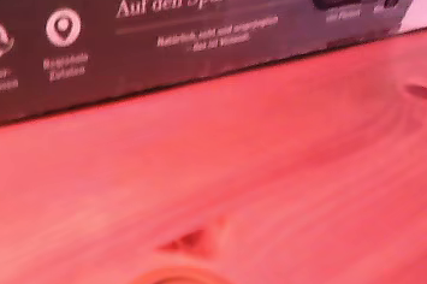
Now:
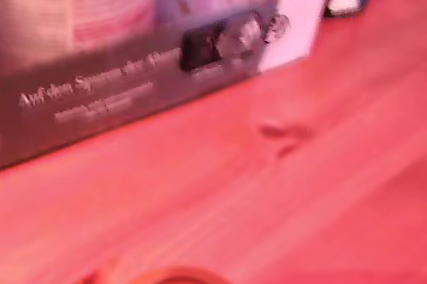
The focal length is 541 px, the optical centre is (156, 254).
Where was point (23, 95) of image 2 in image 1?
[124, 2]
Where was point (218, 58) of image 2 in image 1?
[358, 0]
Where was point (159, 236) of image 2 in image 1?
[284, 195]
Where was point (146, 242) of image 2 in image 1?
[266, 200]
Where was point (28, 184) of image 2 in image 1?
[115, 126]
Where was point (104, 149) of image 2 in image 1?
[210, 97]
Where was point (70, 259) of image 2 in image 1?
[166, 212]
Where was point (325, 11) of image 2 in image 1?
out of view
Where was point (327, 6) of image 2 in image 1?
out of view
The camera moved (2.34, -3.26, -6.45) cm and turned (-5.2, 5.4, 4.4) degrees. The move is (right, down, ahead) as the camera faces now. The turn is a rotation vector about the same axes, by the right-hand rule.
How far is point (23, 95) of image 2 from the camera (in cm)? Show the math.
Same point in image 1: (124, 2)
Lens distortion: small
Without the rotation = (124, 2) rotated by (5.2, -5.4, -4.4) degrees = (47, -59)
Parallax in y = -59 − 95 = -154 px
Pixels from centre = -59 − 254 = -313 px
Depth = (focal length × move down − pixels from centre × move ahead) / parallax = (541 × (-3.26) − (-313) × (-6.45)) / (-154) = (-1763.66 − 2018.85) / (-154) = -3782.51 / (-154) = 24.6 cm
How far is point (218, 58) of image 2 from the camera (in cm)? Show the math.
Same point in image 1: (358, 0)
Lens distortion: small
Without the rotation = (358, 0) rotated by (5.2, -5.4, -4.4) degrees = (288, -68)
Parallax in y = -68 − 58 = -126 px
Pixels from centre = -68 − 254 = -322 px
Depth = (focal length × move down − pixels from centre × move ahead) / parallax = (541 × (-3.26) − (-322) × (-6.45)) / (-126) = (-1763.66 − 2076.9) / (-126) = -3840.56 / (-126) = 30.5 cm
